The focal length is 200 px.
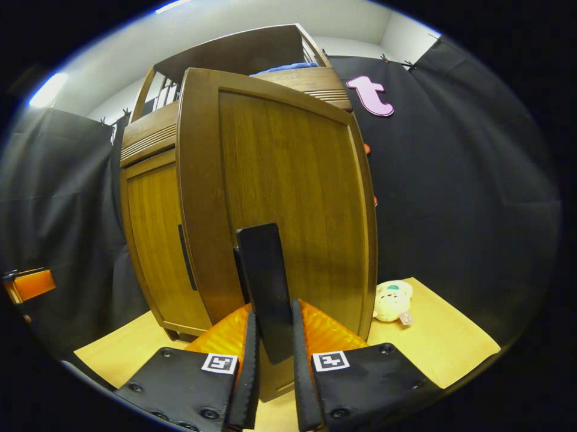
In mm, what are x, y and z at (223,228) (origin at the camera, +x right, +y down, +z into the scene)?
(-43, 9, 122)

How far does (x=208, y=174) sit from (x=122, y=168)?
1.108 ft

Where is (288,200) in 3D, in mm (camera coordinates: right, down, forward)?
(0, -15, 162)

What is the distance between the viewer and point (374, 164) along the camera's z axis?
0.647 m

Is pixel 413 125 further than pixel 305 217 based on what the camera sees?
Yes

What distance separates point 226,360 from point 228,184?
12.2 centimetres

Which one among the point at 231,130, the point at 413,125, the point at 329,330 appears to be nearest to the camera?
the point at 329,330

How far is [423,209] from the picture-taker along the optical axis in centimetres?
61.3

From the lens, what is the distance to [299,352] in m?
0.075

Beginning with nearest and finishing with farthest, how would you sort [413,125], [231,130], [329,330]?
[329,330]
[231,130]
[413,125]

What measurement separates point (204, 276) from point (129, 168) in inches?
13.65

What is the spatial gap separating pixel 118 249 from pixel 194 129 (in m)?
0.962

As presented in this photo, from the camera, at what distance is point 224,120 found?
0.124 meters

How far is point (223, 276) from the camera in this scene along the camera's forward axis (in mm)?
118

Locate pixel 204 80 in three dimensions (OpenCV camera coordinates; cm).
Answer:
(-6.2, -12.2, 10.5)

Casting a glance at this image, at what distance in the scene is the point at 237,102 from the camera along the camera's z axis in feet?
0.424

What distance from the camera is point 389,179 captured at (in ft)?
2.097

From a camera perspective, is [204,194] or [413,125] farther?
[413,125]

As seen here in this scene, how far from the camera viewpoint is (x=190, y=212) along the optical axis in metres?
0.108

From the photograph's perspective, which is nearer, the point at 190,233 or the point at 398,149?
the point at 190,233

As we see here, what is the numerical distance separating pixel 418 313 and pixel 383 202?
1.467 feet

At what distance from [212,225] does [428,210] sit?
77.4 cm

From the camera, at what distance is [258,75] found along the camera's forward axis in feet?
0.794
